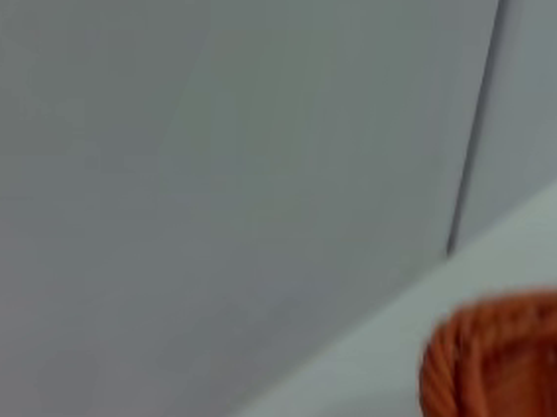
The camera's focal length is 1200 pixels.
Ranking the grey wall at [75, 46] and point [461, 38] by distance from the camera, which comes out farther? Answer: Point [461, 38].
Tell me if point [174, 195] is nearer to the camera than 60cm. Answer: Yep.
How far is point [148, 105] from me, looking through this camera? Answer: 28cm.
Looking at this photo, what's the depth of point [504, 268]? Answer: 48cm.
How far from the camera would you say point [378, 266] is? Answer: 44cm.
